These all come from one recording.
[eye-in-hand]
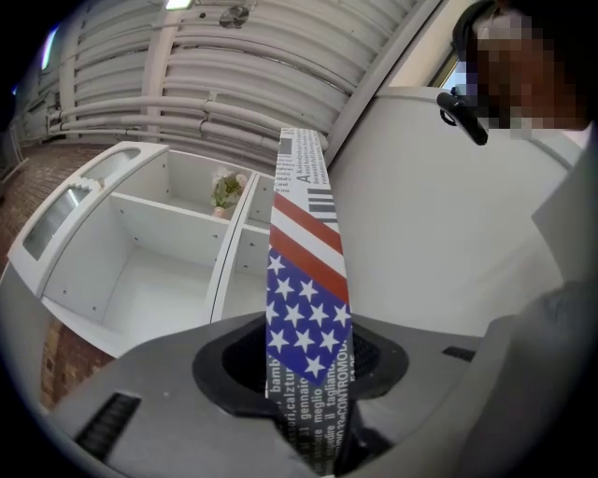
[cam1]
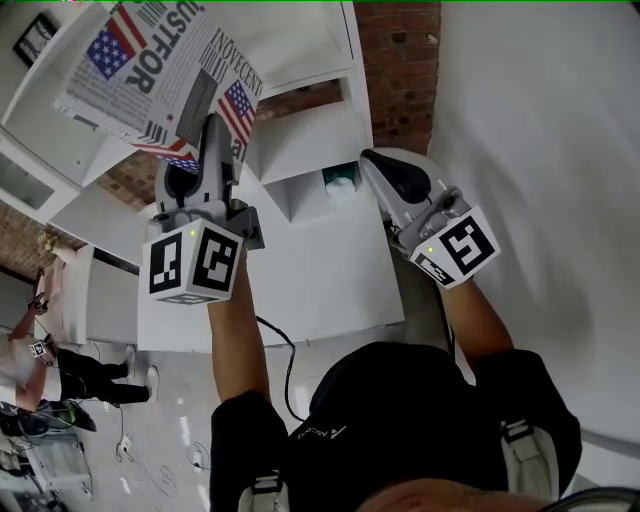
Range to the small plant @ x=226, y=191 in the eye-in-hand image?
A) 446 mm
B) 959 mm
A) 446 mm
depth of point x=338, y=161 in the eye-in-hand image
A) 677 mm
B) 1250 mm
B) 1250 mm
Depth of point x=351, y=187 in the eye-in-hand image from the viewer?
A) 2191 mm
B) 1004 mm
B) 1004 mm
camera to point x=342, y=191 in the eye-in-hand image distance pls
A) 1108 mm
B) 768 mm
A) 1108 mm
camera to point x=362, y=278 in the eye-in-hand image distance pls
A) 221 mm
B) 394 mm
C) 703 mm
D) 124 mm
C) 703 mm
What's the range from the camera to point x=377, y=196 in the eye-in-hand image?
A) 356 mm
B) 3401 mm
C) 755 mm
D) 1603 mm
C) 755 mm
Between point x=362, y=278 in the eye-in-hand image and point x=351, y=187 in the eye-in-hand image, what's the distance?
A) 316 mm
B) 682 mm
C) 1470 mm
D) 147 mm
B) 682 mm
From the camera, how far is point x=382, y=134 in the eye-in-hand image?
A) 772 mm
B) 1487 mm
A) 772 mm
